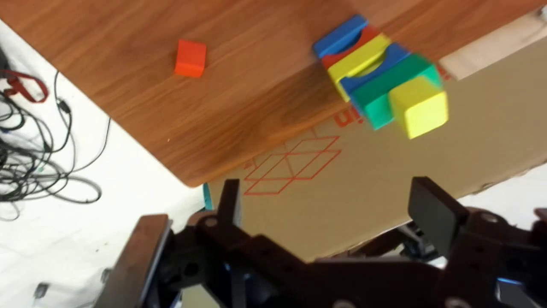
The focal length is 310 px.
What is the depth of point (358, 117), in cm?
45.1
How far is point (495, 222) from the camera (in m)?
0.114
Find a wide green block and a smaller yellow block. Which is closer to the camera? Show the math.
Wide green block: pixel (369, 96), depth: about 26.9 cm
Smaller yellow block: pixel (419, 103), depth: about 23.1 cm
Depths: 23.1 < 26.9
Answer: smaller yellow block
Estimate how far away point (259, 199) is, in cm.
44.9
